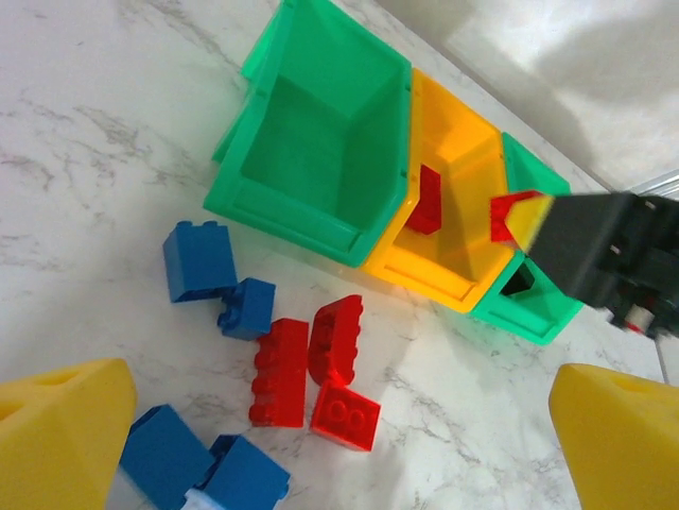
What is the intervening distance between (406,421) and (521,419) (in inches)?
6.08

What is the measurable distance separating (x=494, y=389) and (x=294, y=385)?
23.9 centimetres

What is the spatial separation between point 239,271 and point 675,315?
248 millimetres

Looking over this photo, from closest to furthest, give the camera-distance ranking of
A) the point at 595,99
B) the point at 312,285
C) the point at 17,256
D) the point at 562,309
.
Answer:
the point at 17,256 → the point at 312,285 → the point at 562,309 → the point at 595,99

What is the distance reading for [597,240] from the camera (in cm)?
21.0

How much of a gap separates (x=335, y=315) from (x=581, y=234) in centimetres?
15.5

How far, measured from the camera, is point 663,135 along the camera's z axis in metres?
0.677

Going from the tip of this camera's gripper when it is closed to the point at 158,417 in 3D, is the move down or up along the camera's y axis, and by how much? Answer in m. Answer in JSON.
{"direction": "down", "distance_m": 0.050}

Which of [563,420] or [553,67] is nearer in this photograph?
[563,420]

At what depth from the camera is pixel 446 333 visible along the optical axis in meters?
0.385

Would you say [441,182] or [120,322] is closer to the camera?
[120,322]

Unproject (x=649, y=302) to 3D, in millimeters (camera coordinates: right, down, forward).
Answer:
(153, 24, 201)

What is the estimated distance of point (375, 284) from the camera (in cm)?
35.4

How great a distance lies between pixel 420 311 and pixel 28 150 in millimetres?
309

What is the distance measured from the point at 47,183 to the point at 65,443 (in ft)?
0.697

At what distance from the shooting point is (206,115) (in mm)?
312

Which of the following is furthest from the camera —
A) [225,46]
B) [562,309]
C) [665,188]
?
[665,188]

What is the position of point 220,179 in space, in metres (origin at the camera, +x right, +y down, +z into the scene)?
(-0.071, -0.045, 0.251)

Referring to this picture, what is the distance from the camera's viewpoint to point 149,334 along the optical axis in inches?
9.44

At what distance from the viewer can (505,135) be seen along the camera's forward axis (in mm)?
410

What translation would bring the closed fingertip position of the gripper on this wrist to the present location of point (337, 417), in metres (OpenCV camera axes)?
(-0.001, 0.076, 0.173)

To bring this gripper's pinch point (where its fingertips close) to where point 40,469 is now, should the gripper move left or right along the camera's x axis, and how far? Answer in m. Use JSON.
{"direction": "left", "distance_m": 0.050}

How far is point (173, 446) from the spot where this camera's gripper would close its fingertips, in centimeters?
14.8

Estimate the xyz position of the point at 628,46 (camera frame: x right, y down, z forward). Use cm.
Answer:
(38.8, -27.6, 54.9)

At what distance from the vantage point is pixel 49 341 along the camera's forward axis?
0.694 feet

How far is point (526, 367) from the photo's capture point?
0.441 meters

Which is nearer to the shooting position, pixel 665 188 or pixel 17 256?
pixel 17 256
